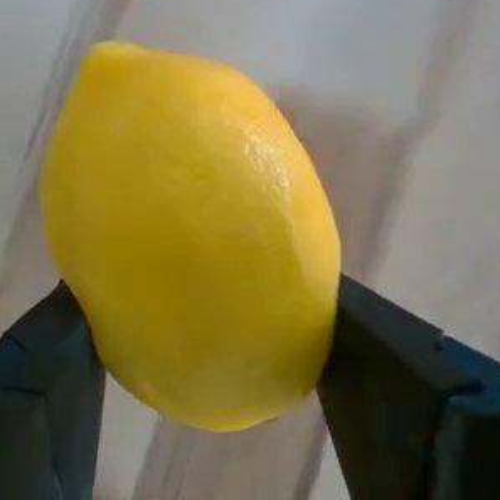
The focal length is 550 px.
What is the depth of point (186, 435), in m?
0.14
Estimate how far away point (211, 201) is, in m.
0.08
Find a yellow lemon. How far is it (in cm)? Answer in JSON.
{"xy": [191, 228], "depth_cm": 7.7}
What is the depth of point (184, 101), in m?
0.08
